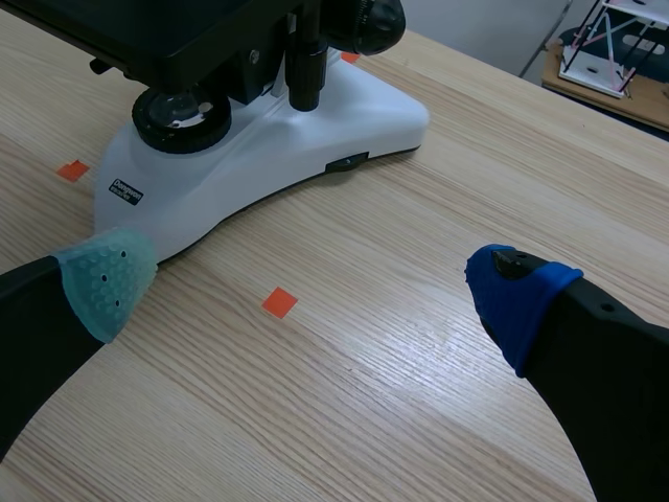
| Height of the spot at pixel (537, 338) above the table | 20.2 cm |
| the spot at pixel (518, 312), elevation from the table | 20.2 cm |
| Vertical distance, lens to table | 28.5 cm |
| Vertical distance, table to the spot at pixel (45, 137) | 0.0 cm |
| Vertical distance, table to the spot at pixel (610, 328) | 22.3 cm |
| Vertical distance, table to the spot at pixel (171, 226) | 4.4 cm |
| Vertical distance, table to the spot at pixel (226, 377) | 0.0 cm |
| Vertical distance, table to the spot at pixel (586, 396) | 21.1 cm |
